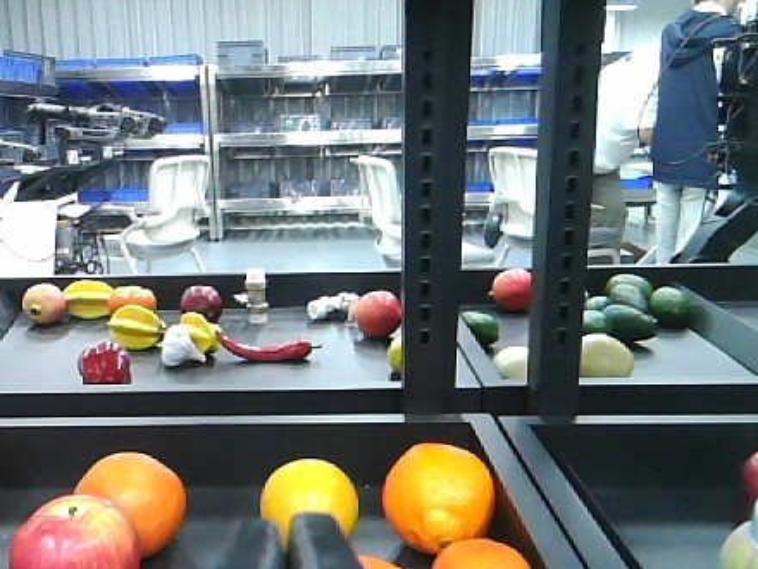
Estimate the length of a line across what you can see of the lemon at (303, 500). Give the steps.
Actual size ≈ 8.0 cm
Edges: (261, 505), (355, 494)
Apparent size = √((355 - 261)² + (505 - 494)²) = 95 px
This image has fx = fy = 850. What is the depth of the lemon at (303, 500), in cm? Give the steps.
Distance from the camera = focal length × actual size / apparent size = 850 × 8.0 / 95 = 71.6 cm
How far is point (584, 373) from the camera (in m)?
1.095
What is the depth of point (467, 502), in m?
0.694
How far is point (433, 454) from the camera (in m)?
0.725
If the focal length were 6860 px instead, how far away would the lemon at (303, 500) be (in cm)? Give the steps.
Distance from the camera = focal length × actual size / apparent size = 6860 × 8.0 / 95 = 577.7 cm
